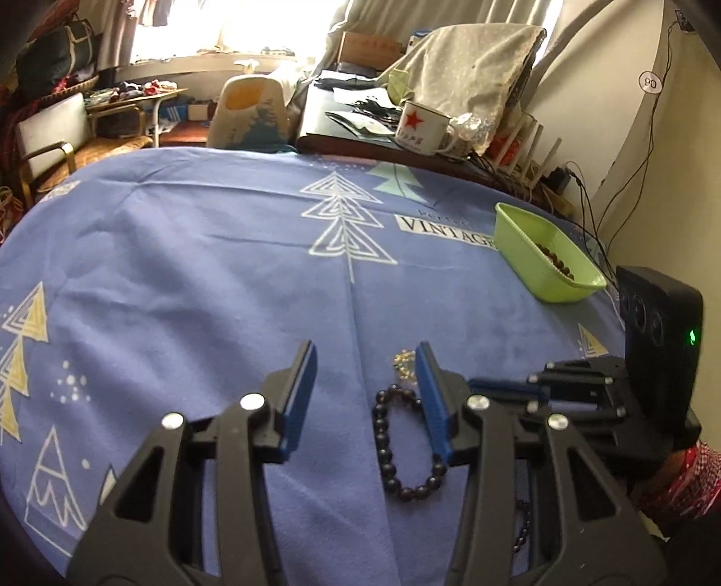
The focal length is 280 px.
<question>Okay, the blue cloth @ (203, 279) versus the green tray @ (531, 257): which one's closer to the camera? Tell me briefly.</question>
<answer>That would be the blue cloth.</answer>
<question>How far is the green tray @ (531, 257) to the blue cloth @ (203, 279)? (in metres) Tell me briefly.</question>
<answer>My estimate is 0.347 m.</answer>
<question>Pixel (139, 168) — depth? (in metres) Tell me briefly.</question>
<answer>0.260 m or so.</answer>
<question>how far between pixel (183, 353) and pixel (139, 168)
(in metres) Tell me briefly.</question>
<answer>Roughly 0.305 m in a straight line.</answer>
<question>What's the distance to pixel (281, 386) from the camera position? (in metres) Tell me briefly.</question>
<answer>0.087 m or so.</answer>
